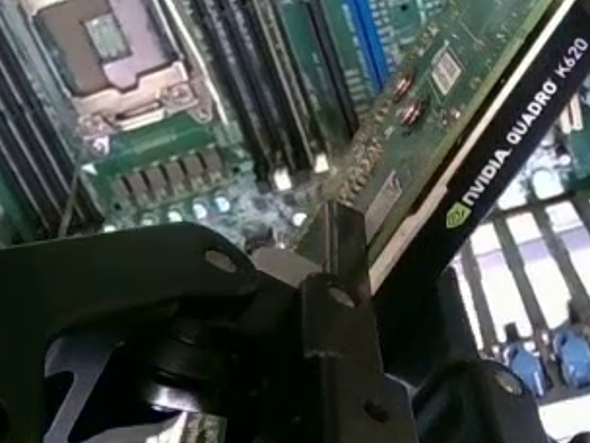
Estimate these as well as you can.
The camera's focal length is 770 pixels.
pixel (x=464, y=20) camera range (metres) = 0.15
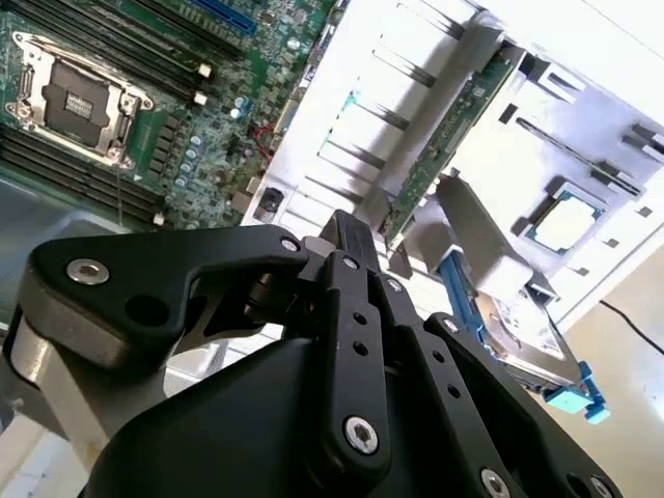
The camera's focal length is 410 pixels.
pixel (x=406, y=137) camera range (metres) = 0.35
